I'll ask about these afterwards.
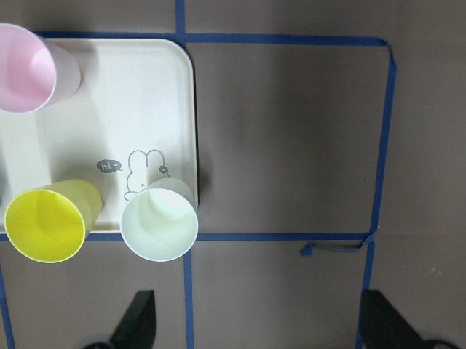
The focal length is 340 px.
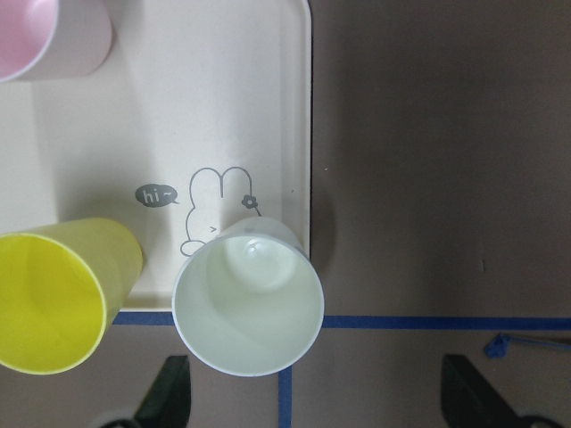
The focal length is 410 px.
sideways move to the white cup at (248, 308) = 1.5 inches to the left.
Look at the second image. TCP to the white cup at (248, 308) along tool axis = 4.1 inches.
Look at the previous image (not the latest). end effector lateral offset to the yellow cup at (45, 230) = 8.6 inches to the left.
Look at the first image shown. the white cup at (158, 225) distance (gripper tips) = 10.1 inches.
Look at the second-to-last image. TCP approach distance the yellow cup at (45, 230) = 7.9 inches.
